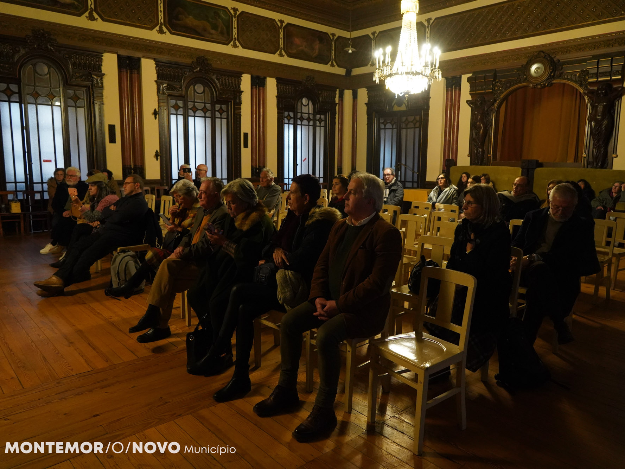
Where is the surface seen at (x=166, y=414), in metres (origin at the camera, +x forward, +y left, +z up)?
(2.62, 0.80, -0.99)

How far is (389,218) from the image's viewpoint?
448cm

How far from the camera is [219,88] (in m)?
10.3

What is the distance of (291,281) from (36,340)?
220 centimetres

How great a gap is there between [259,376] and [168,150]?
779 centimetres

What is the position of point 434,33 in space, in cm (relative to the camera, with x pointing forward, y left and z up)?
(1064, -279, 458)

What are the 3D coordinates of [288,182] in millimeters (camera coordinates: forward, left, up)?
(11964, 610, 1323)

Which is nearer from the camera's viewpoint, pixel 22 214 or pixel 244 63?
pixel 22 214

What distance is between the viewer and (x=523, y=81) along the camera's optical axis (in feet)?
30.3

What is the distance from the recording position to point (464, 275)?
237cm

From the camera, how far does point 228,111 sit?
10.6 meters

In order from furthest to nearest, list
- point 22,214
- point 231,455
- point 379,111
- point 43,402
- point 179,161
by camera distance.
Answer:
point 379,111, point 179,161, point 22,214, point 43,402, point 231,455

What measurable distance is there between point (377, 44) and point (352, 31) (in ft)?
3.18

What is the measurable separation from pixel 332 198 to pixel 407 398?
8.40 ft

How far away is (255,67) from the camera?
1079 cm

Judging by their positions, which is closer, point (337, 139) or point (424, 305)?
point (424, 305)

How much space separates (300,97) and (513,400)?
10.1m

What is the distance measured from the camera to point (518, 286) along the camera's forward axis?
9.87ft

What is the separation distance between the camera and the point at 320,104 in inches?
477

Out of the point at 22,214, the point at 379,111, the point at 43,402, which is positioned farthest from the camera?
the point at 379,111

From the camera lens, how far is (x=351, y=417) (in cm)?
259

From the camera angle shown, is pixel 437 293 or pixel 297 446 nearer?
pixel 297 446

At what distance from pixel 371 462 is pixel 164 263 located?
7.14ft
